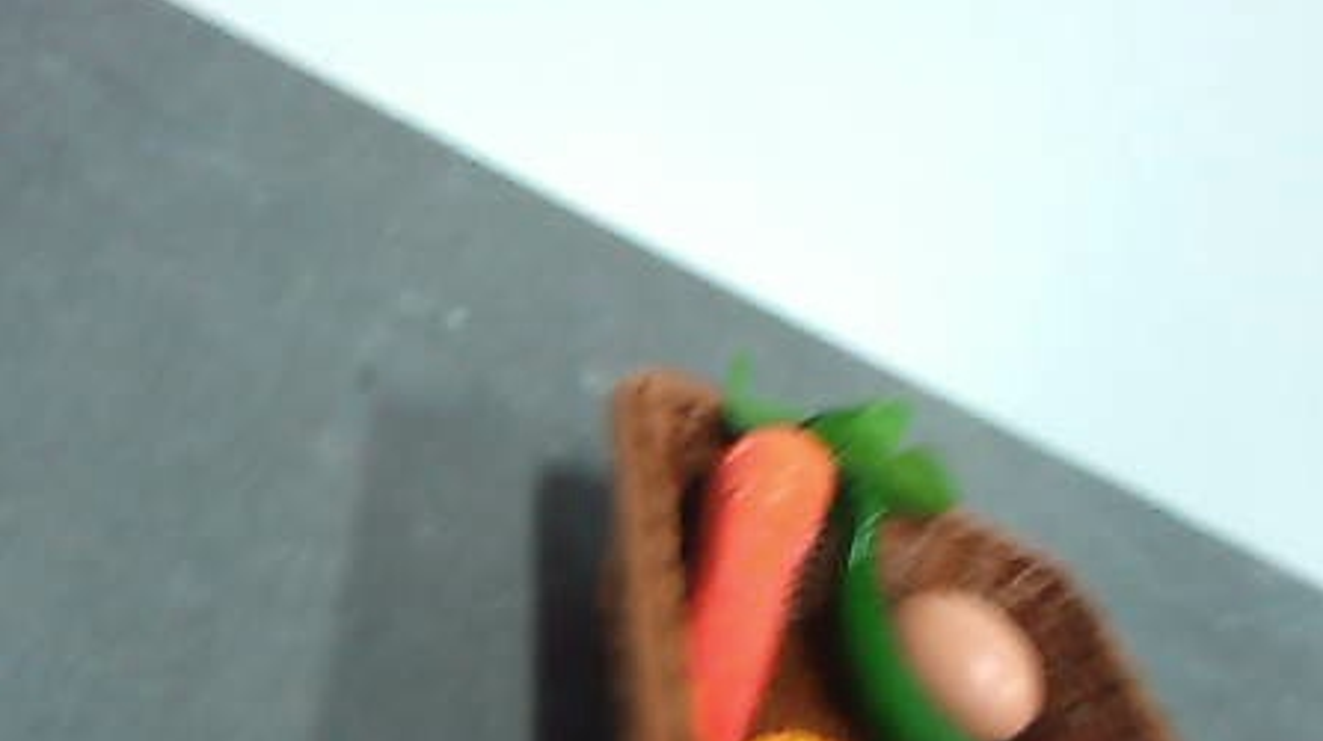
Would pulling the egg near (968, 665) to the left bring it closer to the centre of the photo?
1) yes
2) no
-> 1) yes
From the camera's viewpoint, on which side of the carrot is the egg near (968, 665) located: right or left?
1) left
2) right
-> 2) right
